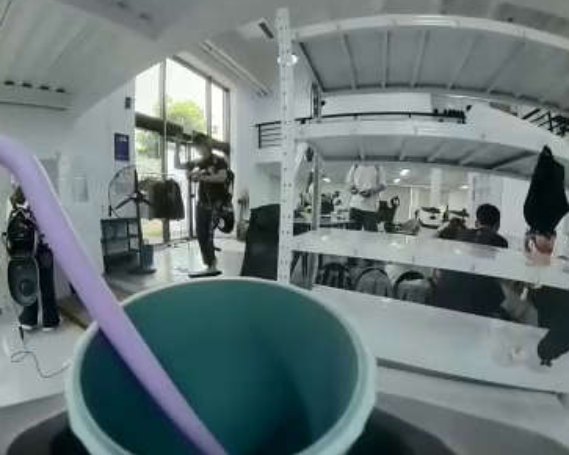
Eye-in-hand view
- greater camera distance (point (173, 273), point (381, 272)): point (173, 273)
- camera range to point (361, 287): 184 cm
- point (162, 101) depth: 391 cm
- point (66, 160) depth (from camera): 204 cm
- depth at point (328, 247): 86 cm
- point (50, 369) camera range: 98 cm
